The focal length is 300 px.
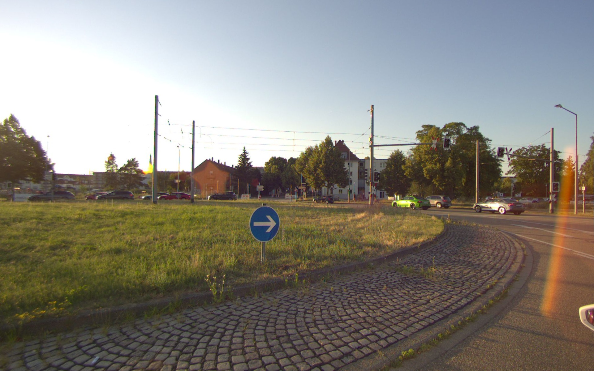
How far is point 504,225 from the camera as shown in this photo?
14.2 metres

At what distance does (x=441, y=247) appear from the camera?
7.45 metres

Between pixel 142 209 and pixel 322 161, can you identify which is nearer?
pixel 142 209

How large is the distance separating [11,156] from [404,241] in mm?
69450

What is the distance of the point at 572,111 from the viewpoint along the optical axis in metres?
30.2

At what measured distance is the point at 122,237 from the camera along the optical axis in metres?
6.48

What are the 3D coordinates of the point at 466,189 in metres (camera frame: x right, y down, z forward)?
(33.05, 0.32, 60.38)

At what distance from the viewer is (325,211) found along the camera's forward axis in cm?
1685

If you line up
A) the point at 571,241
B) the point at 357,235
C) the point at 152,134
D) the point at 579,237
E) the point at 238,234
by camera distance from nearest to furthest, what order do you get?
the point at 238,234, the point at 357,235, the point at 571,241, the point at 579,237, the point at 152,134

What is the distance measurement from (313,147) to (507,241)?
166 feet

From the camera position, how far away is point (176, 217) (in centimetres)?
1060

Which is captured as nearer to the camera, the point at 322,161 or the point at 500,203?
the point at 500,203

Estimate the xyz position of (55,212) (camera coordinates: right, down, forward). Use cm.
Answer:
(-886, 86, 1107)

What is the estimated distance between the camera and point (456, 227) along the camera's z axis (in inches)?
466

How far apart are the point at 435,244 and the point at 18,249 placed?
9010 millimetres

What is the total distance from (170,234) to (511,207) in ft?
96.1

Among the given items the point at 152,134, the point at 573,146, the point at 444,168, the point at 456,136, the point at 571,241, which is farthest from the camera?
the point at 456,136

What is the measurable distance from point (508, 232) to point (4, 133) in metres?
76.3

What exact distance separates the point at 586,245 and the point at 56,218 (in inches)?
650

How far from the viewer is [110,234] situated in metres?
7.33

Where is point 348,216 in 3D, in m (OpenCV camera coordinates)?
(2.18, 1.25, 13.62)

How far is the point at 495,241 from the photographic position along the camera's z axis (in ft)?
28.3

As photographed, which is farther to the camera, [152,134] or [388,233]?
[152,134]
